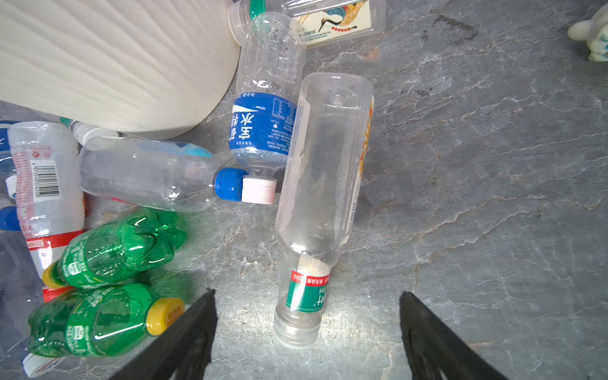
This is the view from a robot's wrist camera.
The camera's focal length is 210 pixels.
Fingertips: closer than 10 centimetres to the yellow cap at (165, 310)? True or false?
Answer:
false
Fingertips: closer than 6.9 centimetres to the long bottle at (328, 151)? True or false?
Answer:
false
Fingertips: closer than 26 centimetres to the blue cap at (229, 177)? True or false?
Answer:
true
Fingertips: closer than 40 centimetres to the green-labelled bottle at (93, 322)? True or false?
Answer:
true
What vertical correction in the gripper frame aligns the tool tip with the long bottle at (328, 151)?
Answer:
3.5 centimetres up
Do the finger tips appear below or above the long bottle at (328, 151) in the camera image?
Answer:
below
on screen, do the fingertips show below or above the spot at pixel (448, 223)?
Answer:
below
